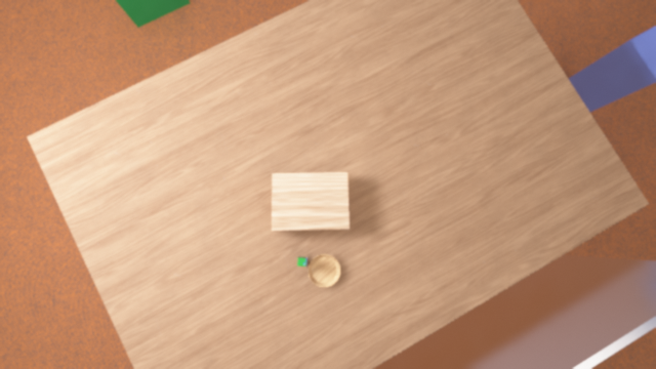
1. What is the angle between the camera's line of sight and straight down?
8°
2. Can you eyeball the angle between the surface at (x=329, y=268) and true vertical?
89°
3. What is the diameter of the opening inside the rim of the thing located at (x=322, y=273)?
0.081 m
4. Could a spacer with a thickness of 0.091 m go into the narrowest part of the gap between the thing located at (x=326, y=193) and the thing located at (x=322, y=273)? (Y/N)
N
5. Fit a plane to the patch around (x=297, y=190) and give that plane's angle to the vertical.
90°
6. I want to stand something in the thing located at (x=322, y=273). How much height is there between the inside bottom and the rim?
0.011 m
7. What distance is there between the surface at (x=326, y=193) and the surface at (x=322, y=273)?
0.209 m
